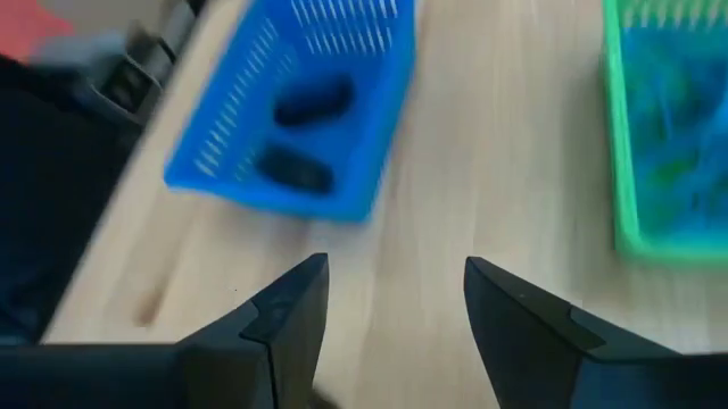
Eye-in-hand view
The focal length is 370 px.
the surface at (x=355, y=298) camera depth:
19 centimetres
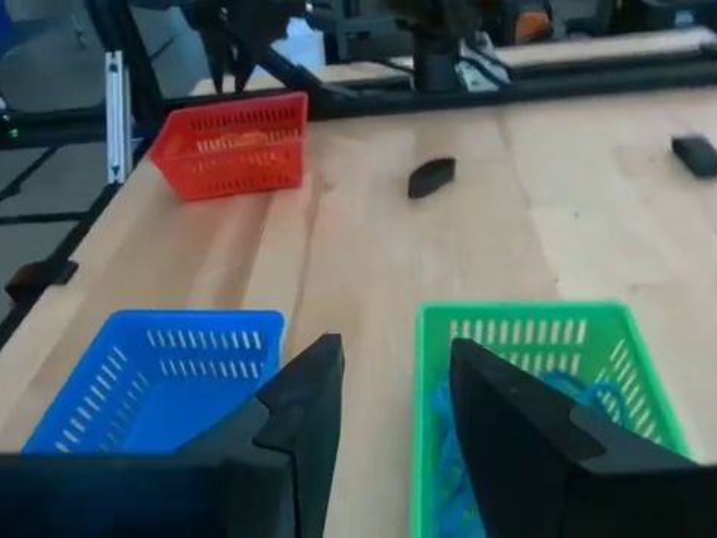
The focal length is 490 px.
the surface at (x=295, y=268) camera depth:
40 centimetres
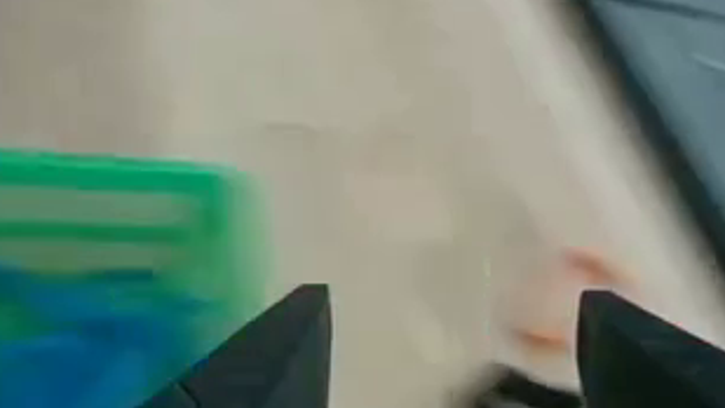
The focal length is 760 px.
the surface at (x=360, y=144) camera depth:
37 centimetres
